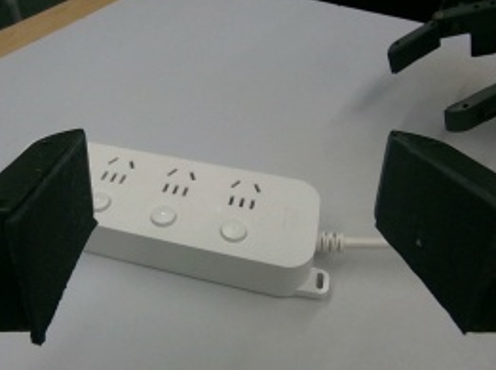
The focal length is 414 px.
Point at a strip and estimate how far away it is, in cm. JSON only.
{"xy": [202, 217], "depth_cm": 24.2}
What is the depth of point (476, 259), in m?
0.077
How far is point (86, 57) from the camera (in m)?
0.441
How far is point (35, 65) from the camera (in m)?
0.432
